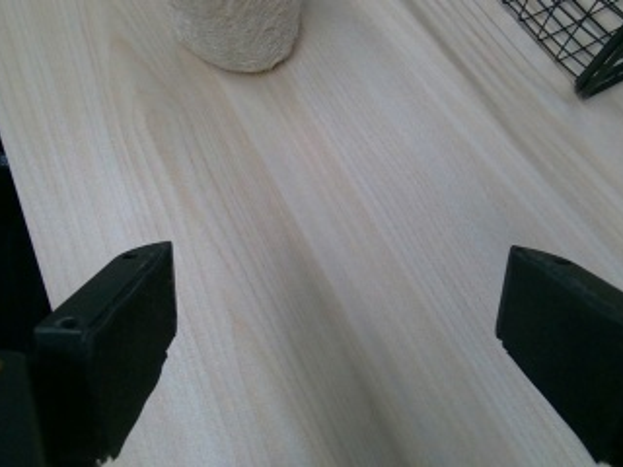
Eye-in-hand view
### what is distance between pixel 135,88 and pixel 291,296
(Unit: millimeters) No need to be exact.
It's about 128 mm.

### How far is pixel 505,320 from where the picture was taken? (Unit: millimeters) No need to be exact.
96 mm from the camera.

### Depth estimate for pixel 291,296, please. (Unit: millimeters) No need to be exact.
Close to 166 mm.

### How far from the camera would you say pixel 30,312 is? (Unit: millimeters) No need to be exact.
It's about 259 mm away.

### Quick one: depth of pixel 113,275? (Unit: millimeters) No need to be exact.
It's about 80 mm away.

